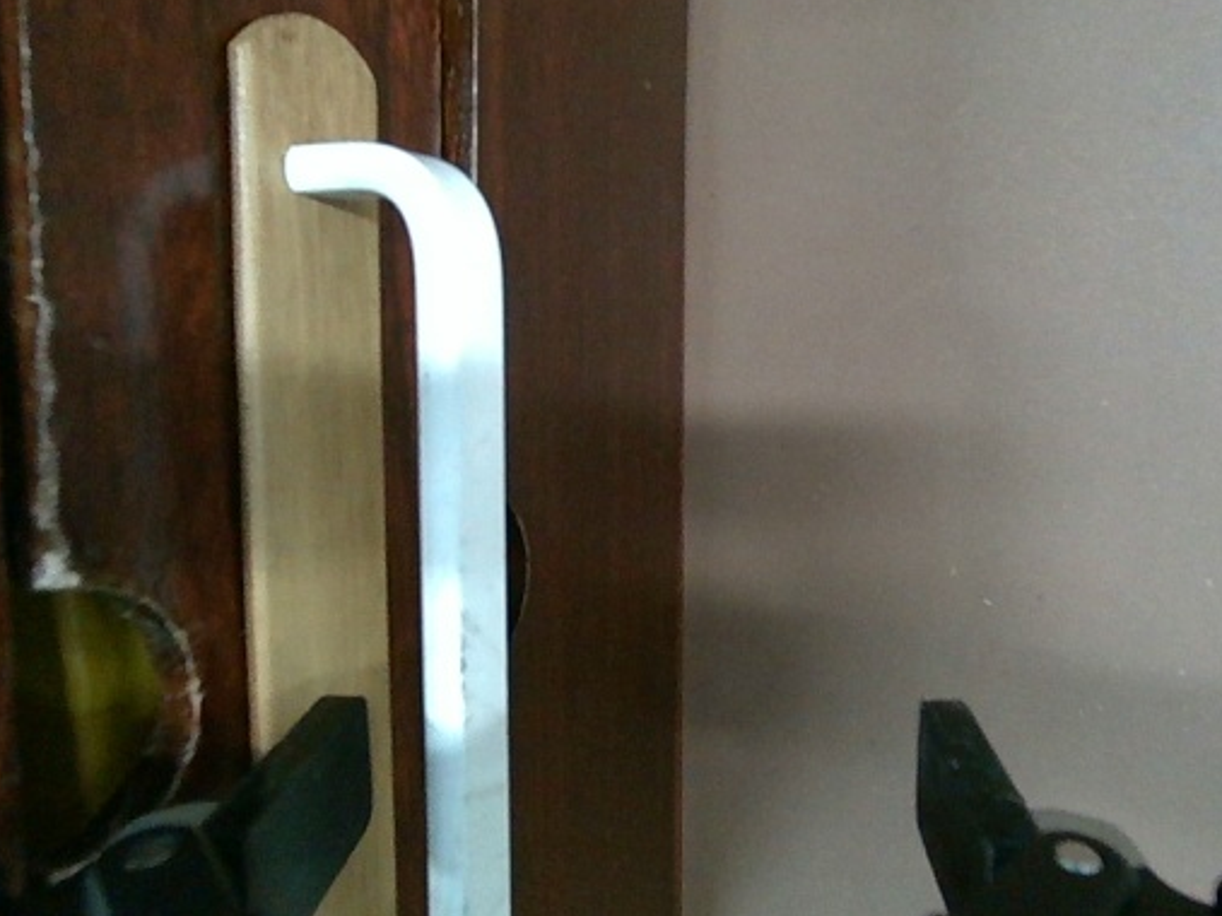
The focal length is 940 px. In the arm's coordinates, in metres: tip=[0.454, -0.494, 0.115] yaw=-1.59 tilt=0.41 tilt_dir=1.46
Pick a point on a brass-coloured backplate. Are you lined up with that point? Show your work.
Brass-coloured backplate: pixel (304, 413)
Where the gripper would land: (835, 579)
Offset right in the picture ≈ -0.044 m
Offset up in the picture ≈ 0.061 m
Picture right, in the arm's axes = (cos(yaw), sin(yaw)) = (cos(-1.59), sin(-1.59)) = (-0.019, -1.000)
Picture up, in the arm's axes = (-sin(yaw), cos(yaw)) = (1.000, -0.019)
Move = offset right · picture right + offset up · picture up = -0.044 · (-0.019, -1.000) + 0.061 · (1.000, -0.019) = (0.062, 0.043) m
Target = tip + move = (0.454, -0.494) + (0.062, 0.043) = (0.516, -0.451) m
Length of the move = √(0.062² + 0.043²) = 0.075 m
Lined up (within 0.02 m)? 0.075 ≥ 0.02, so no
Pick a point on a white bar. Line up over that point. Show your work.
White bar: pixel (466, 606)
Where the gripper would land: (835, 579)
Offset right in the picture ≈ -0.014 m
Offset up in the picture ≈ 0.032 m, ignoring height (the point only appears below the landing spot because of the viewpoint)
Picture right, in the arm's axes = (cos(yaw), sin(yaw)) = (cos(-1.59), sin(-1.59)) = (-0.019, -1.000)
Picture up, in the arm's axes = (-sin(yaw), cos(yaw)) = (1.000, -0.019)
Move = offset right · picture right + offset up · picture up = -0.014 · (-0.019, -1.000) + 0.032 · (1.000, -0.019) = (0.032, 0.013) m
Target = tip + move = (0.454, -0.494) + (0.032, 0.013) = (0.486, -0.481) m
Length of the move = √(0.032² + 0.013²) = 0.035 m
Lined up to begin with (within 0.02 m)? 0.035 ≥ 0.02, so no
